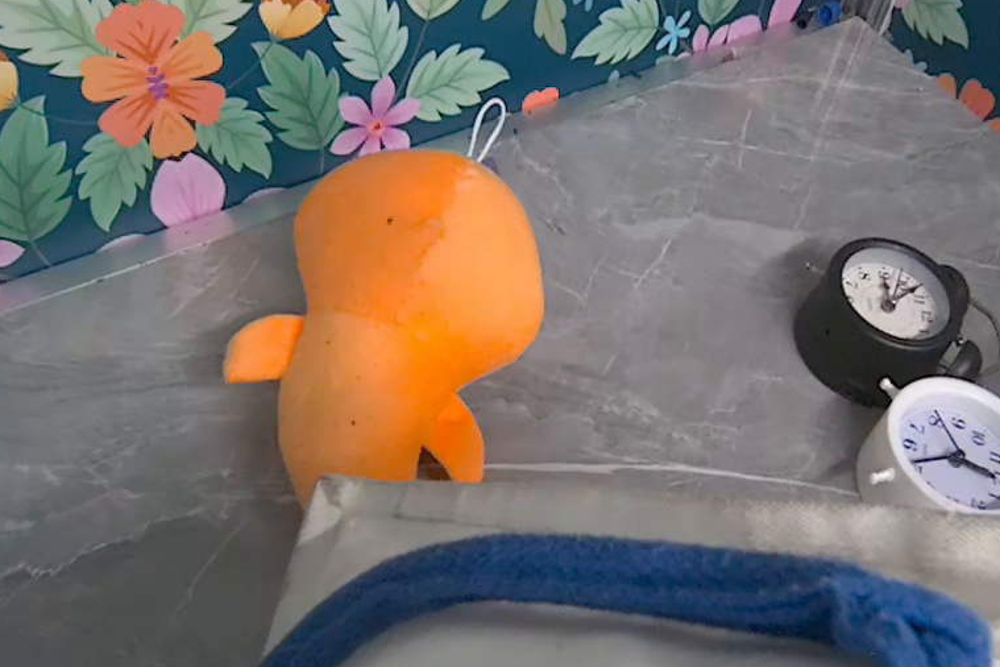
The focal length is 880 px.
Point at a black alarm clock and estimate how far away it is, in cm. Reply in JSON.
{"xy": [886, 307], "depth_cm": 49.1}
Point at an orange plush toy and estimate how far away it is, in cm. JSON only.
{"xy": [411, 231], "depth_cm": 40.2}
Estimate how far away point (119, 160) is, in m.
0.47
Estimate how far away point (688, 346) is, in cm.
52.1
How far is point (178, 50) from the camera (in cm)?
45.3
